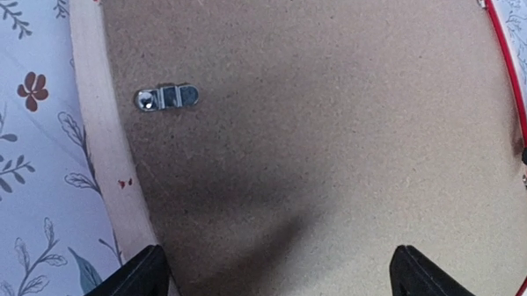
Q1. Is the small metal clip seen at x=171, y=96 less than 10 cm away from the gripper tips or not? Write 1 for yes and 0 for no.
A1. 1

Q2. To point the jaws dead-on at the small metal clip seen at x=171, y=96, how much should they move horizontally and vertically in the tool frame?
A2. left by 4.5 cm; up by 4.3 cm

